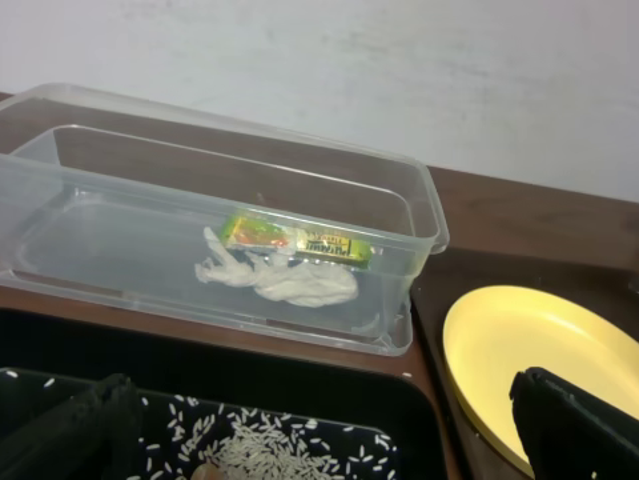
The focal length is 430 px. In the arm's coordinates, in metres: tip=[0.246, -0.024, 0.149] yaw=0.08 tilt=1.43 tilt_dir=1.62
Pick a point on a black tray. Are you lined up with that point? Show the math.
Black tray: pixel (1, 352)
Spot straight below the gripper: below the image
Offset right in the image ≈ -0.152 m
Offset up in the image ≈ 0.102 m
Image right, in the arm's axes = (cos(yaw), sin(yaw)) = (cos(0.08), sin(0.08)) = (0.997, 0.080)
Image up, in the arm's axes = (-sin(yaw), cos(yaw)) = (-0.080, 0.997)
Move = offset right * image right + offset up * image up = -0.152 * (0.997, 0.080) + 0.102 * (-0.080, 0.997) = (-0.160, 0.090) m
Goal = tip + move = (0.246, -0.024) + (-0.160, 0.090) = (0.086, 0.066) m
Length of the move = sqrt((-0.160)^2 + 0.090^2) = 0.184 m
Lined up (within 0.02 m)? 0.184 >= 0.02, so no
